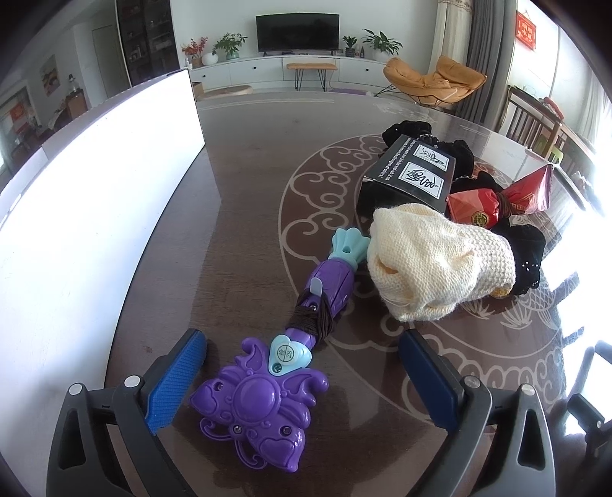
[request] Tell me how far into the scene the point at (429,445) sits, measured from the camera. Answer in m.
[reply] 0.080 m
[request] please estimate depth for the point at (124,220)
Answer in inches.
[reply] 5.1 in
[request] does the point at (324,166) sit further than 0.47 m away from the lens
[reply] no
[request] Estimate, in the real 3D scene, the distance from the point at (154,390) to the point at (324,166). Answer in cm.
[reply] 21.0 cm
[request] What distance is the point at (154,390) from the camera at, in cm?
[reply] 6.3 cm
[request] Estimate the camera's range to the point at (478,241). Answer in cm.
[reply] 9.9 cm
